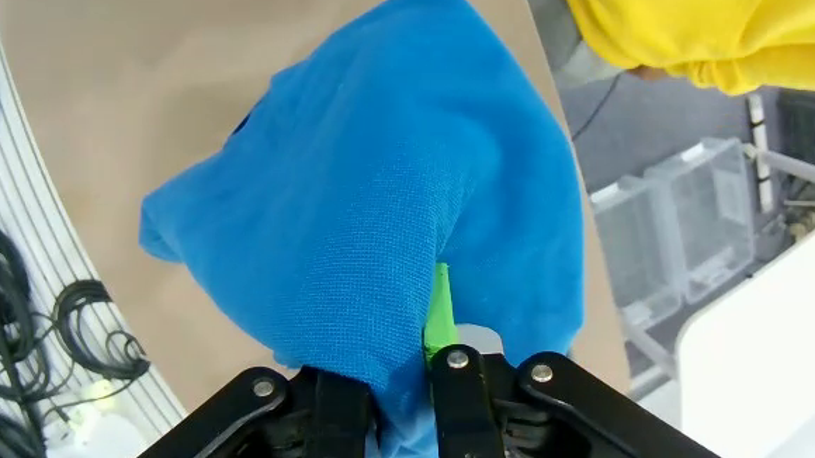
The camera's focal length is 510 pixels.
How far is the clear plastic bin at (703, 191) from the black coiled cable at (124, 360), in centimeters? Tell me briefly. ~184 cm
